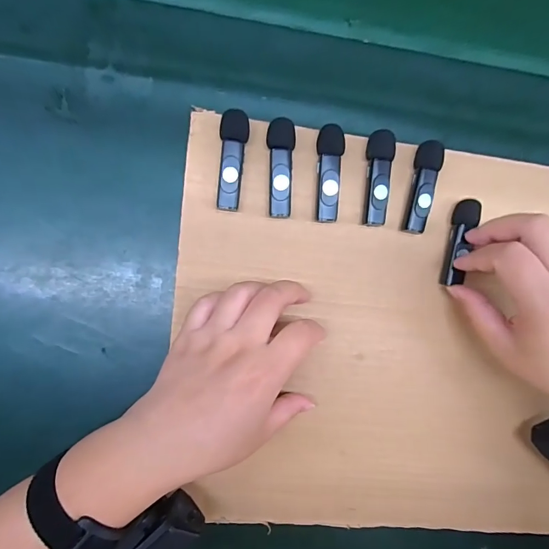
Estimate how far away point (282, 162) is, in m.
0.268
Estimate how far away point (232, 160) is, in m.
0.264
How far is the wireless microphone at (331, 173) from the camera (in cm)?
28.0
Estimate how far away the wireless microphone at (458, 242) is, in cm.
29.4
